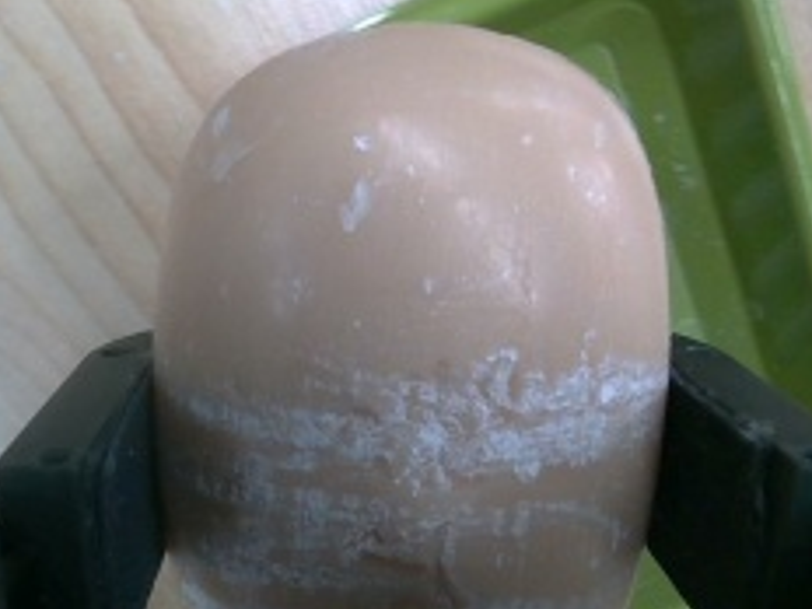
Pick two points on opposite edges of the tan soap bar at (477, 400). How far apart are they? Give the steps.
Physical size ≈ 5.6 cm
Edges: (159, 400), (663, 400)
Size in the image = 663 − 159 = 504 px
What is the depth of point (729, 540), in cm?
7.8
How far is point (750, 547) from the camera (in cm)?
7.5
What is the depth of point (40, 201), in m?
0.150
